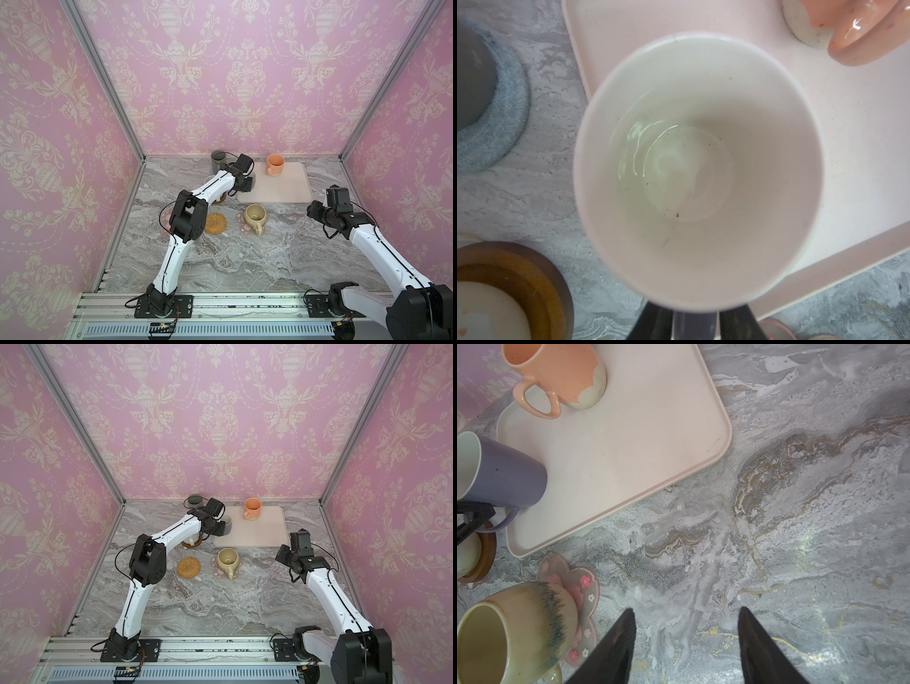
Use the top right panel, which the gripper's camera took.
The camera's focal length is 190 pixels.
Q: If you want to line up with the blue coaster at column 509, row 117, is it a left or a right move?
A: left
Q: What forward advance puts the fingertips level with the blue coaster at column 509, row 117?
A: 7.3 cm
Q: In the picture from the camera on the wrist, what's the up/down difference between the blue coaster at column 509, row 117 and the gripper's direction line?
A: 5.7 cm up
